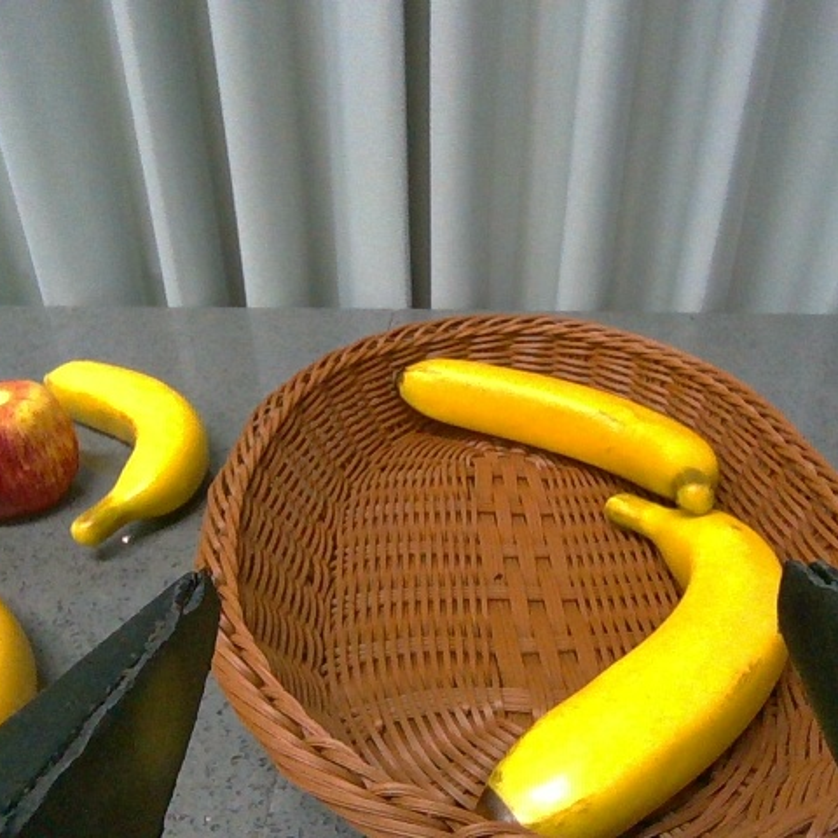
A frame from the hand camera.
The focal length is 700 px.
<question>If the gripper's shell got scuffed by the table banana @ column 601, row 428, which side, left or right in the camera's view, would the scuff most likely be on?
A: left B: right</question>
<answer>B</answer>
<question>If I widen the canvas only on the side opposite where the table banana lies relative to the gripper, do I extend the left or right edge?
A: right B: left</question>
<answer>B</answer>
